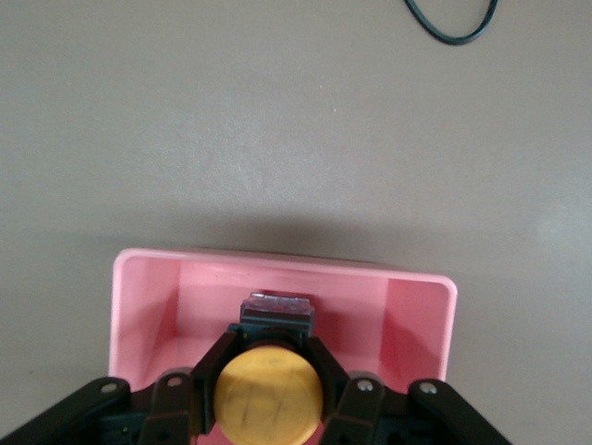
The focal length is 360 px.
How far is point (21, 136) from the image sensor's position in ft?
0.694

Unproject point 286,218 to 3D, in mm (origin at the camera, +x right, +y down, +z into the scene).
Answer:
(-6, -2, 221)

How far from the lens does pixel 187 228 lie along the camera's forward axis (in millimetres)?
218

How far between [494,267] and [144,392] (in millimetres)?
211

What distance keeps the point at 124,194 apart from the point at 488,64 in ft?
0.777

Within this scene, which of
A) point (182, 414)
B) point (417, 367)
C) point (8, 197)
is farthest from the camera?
point (8, 197)

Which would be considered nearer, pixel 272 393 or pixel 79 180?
pixel 272 393

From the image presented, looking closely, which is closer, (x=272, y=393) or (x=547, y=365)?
(x=272, y=393)

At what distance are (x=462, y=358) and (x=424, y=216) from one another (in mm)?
96

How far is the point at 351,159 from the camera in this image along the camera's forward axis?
0.221 m

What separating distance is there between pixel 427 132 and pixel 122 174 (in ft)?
0.614

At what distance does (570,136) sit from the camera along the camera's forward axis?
0.744 ft

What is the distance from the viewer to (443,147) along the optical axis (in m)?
0.223

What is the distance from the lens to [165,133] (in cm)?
21.5

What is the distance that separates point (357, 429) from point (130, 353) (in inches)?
4.36

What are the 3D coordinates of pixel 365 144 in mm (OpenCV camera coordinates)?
(43, -48, 221)

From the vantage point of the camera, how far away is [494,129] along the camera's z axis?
8.83 inches

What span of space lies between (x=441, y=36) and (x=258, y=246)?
16.9 centimetres

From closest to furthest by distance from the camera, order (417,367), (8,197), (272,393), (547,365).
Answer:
(272,393) → (417,367) → (8,197) → (547,365)

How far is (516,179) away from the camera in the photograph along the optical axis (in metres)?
0.227

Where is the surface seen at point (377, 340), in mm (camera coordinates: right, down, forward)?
(51, 74, 226)

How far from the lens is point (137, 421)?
0.104 meters

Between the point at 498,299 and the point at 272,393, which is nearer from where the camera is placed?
the point at 272,393
